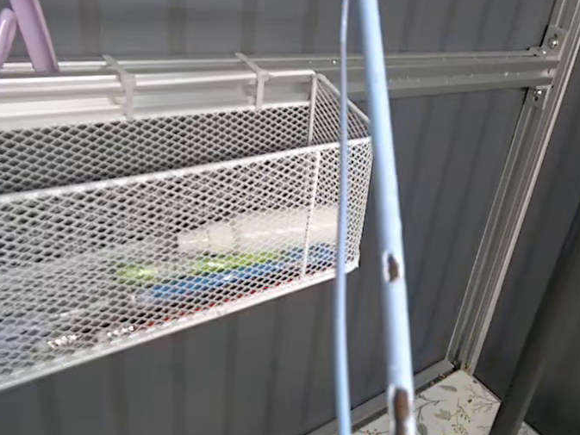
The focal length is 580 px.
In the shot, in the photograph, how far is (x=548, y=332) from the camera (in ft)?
1.282

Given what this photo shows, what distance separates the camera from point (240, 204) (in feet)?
1.448

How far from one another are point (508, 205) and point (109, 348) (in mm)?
600

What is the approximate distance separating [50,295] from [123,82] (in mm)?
133

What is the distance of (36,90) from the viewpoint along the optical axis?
0.389 meters

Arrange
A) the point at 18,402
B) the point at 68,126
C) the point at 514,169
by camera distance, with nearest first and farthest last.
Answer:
1. the point at 68,126
2. the point at 18,402
3. the point at 514,169

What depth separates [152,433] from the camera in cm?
60.6

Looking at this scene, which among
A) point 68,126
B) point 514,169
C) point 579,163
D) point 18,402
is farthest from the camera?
point 514,169

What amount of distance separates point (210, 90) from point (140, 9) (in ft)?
0.206

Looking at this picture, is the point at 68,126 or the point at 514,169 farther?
the point at 514,169

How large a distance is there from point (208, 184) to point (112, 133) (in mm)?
66

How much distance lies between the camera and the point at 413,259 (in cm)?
73.9

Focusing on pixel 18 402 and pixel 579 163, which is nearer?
pixel 18 402

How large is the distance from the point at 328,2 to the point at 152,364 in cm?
34.2

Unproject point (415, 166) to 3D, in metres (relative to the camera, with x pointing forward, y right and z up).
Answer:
(0.659, 0.148, 0.053)

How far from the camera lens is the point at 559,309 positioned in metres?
0.381

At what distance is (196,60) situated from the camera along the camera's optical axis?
0.452 m

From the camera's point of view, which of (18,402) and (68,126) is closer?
(68,126)

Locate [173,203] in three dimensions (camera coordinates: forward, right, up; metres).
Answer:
(0.419, -0.074, 0.006)

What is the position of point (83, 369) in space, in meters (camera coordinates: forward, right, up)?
(0.526, -0.169, -0.124)

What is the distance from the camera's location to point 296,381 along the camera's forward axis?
0.706 metres

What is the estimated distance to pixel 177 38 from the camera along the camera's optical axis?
1.464ft

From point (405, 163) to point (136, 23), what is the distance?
32.3cm
